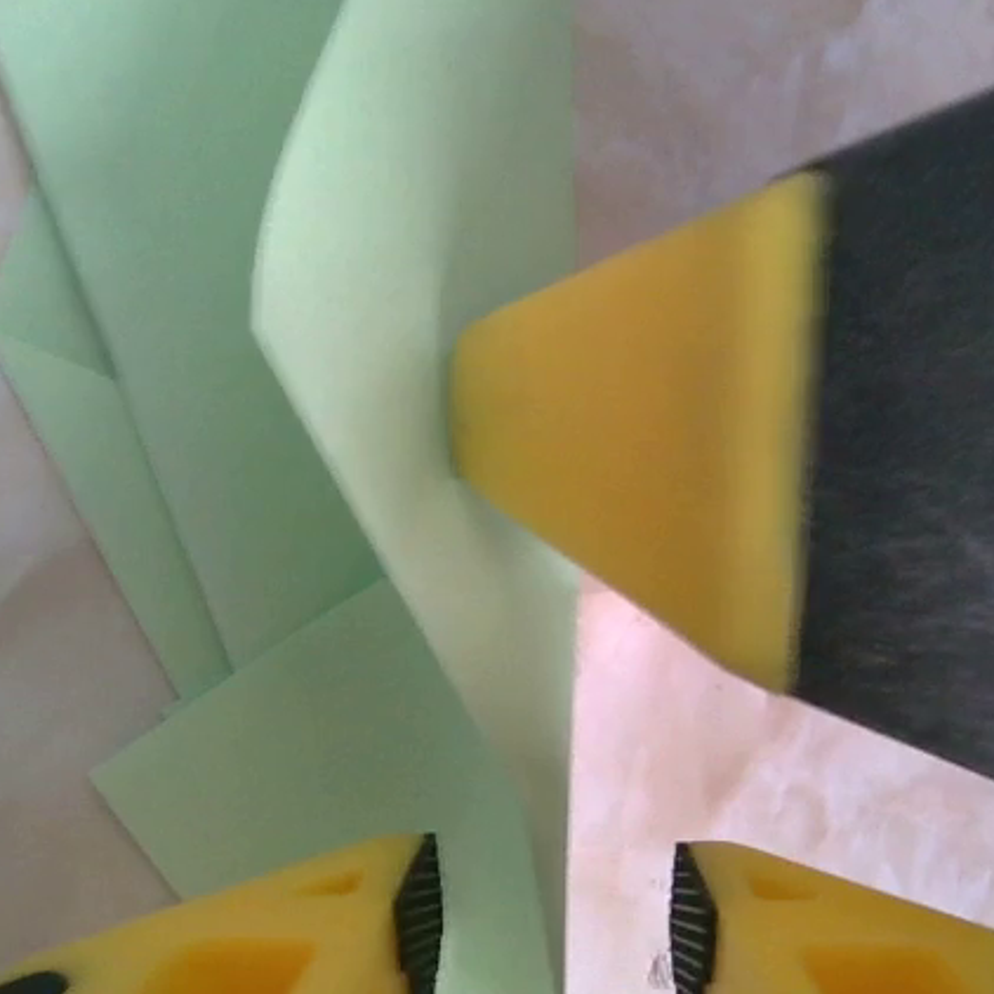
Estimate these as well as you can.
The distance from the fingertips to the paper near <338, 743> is 33 millimeters.
